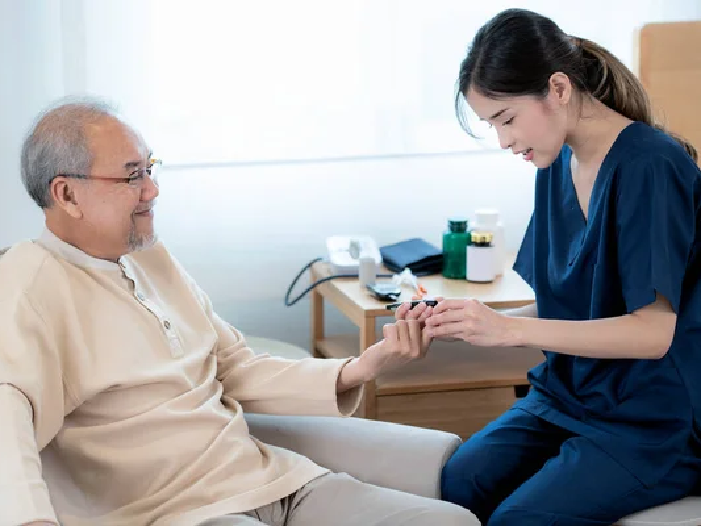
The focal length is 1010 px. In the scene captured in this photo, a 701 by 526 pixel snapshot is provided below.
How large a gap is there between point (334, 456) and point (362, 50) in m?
1.47

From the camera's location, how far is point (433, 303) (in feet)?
5.84

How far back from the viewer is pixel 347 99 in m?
2.93

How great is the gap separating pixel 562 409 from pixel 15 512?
3.07 feet

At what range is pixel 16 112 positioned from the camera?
106 inches

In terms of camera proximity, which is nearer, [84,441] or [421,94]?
[84,441]

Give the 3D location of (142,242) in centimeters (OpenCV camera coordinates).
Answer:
(-34, -3, 167)

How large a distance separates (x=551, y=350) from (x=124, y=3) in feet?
5.39

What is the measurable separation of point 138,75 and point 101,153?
121 cm

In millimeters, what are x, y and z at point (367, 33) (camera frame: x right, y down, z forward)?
(49, -656, 2895)

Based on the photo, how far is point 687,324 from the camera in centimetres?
164

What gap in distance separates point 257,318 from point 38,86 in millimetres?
926

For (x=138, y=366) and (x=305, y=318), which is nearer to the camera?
(x=138, y=366)

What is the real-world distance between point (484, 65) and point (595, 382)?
22.1 inches

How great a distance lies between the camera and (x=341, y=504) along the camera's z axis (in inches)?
64.7

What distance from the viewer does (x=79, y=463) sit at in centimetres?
156

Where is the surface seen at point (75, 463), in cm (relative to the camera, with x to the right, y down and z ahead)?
(-43, 31, 156)

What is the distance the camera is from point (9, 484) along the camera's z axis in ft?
4.25

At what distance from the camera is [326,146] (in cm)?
295

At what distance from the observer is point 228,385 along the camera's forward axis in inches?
72.0

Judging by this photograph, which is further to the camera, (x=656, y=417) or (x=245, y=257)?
(x=245, y=257)
